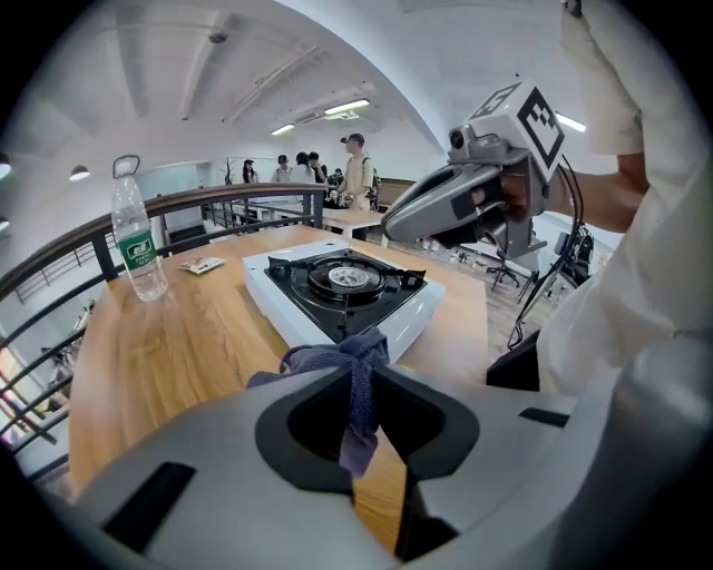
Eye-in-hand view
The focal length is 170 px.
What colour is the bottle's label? Green and white
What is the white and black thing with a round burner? It is a portable gas stove.
What is the depth value of the cloth at (359, 384) in m? 0.10 m.
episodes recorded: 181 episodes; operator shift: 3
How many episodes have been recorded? 181 episodes
Of the two, the point at (430, 393) and the stove at (345, 284), which one is farther back? The stove at (345, 284).
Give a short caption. Gripper holding a cloth by a tabletop stove
